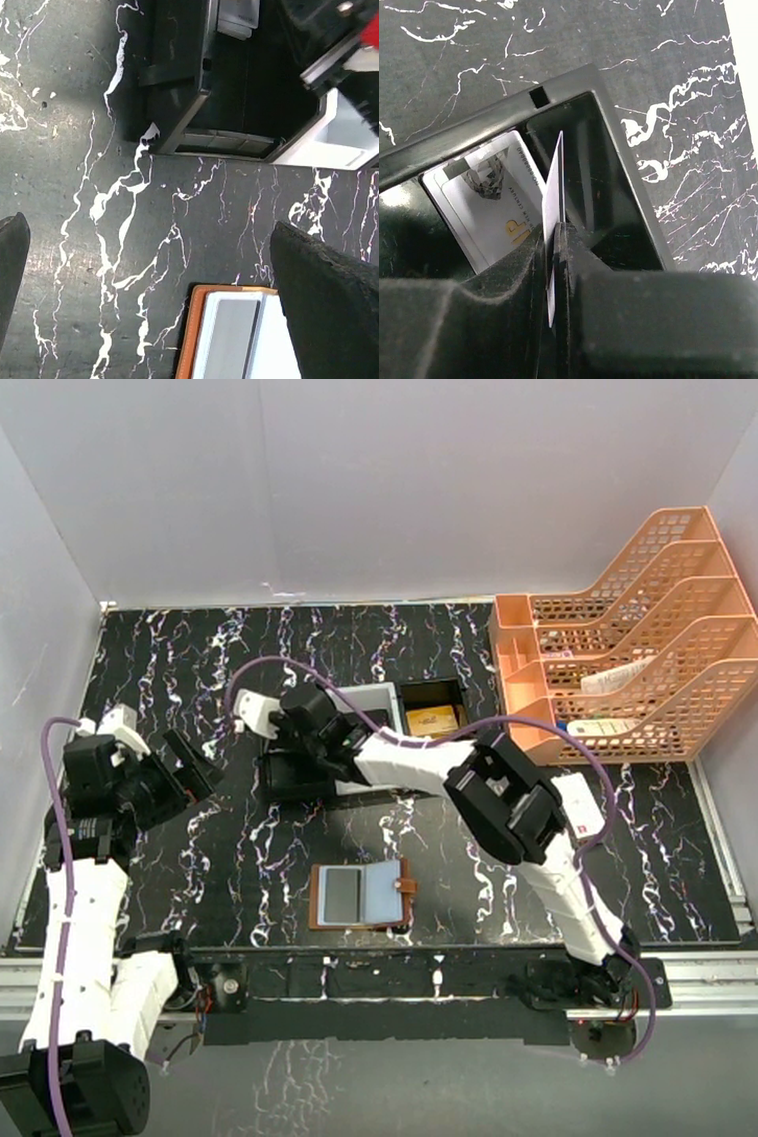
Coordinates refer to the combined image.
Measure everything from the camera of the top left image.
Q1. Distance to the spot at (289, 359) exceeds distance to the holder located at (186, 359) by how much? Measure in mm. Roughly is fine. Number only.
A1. 55

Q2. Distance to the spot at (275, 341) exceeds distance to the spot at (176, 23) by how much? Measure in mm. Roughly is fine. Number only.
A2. 125

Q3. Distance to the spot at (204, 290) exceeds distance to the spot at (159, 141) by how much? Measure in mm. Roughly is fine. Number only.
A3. 78

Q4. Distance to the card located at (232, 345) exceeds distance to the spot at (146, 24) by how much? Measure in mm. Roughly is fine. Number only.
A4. 77

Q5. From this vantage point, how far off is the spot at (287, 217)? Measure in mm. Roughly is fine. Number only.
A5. 421

